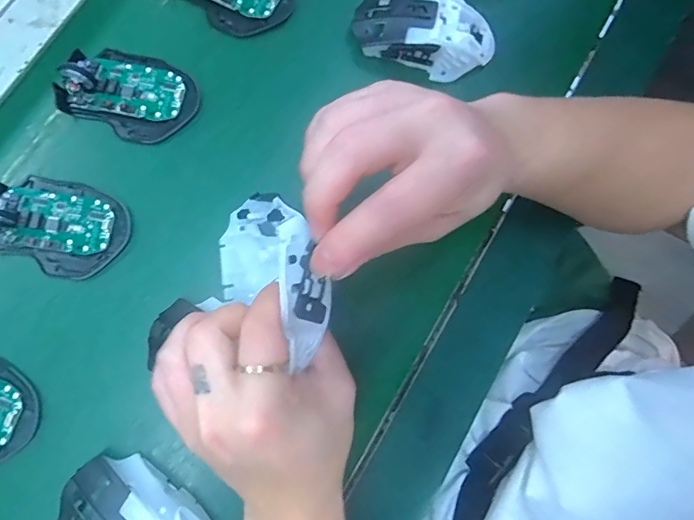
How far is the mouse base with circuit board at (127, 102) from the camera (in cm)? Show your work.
Edges: (62, 64), (190, 121)
Physical size: about 11.6 cm
Size in the image = sqrt((190 - 62)^2 + (121 - 64)^2) = 140 px
Focal length: about 460 px
Distance from the camera = focal length * physical size / size in the image = 460 * 11.6 / 140 = 38.1 cm
